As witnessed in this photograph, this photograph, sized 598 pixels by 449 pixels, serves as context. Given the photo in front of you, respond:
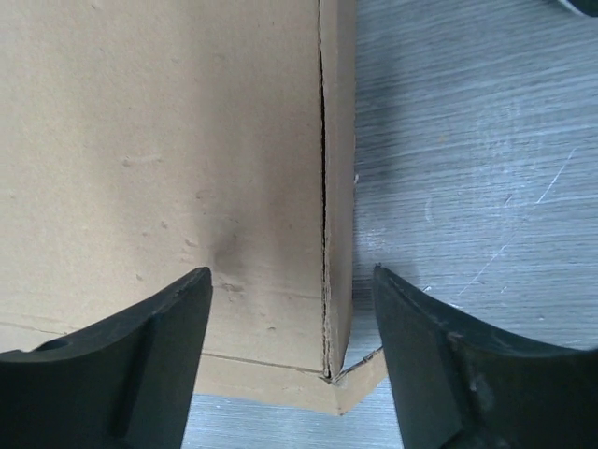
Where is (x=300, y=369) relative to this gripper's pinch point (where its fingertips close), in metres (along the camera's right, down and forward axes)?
(0.005, 0.046, 0.018)

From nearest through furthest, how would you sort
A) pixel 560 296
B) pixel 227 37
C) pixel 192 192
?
pixel 227 37, pixel 192 192, pixel 560 296

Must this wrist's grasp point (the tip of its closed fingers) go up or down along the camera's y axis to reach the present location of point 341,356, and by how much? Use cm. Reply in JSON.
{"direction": "down", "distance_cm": 4.0}

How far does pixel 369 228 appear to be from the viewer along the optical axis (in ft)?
0.651

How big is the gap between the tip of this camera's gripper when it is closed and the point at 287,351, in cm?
4.0

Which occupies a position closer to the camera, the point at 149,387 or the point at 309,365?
the point at 149,387

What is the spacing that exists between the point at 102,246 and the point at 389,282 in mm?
128

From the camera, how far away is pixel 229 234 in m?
0.148

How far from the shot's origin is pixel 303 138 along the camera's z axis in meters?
0.126

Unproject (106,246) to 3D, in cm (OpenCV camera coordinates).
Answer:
(-8.6, 0.8, 16.6)

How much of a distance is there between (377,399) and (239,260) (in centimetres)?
15.8

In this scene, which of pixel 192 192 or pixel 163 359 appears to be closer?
pixel 163 359

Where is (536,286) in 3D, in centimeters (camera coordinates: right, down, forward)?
(12.6, 3.0, 18.9)

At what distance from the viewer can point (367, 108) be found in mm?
175

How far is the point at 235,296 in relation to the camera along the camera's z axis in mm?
160

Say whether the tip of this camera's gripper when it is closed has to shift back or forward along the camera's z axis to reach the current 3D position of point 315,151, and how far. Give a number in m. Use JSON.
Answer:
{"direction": "back", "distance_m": 0.023}

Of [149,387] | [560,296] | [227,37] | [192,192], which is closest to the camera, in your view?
[149,387]

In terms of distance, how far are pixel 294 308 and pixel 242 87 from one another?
0.088m

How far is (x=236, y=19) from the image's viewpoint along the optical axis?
117mm

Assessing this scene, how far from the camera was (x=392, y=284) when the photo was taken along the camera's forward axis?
117 millimetres

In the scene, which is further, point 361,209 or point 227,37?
point 361,209

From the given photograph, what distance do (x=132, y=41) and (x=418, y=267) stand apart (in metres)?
0.168

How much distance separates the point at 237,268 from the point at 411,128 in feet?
0.341

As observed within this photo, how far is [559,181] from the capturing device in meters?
0.167

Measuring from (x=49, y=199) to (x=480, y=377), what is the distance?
0.587ft

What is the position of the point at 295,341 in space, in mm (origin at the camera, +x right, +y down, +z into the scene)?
(1, 50, 161)

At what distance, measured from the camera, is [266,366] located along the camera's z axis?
0.172 meters
